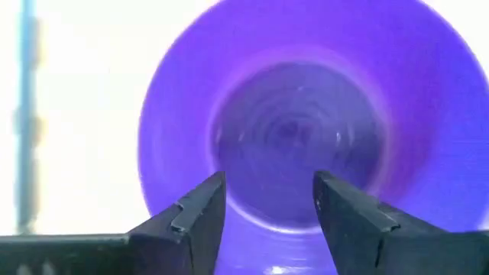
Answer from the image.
* **TCP correction for the purple bowl at (302, 114):** 17 mm to the right; 21 mm up.
* **jaw tips to the purple bowl at (302, 114) forward along the gripper's pointing direction:** 32 mm.
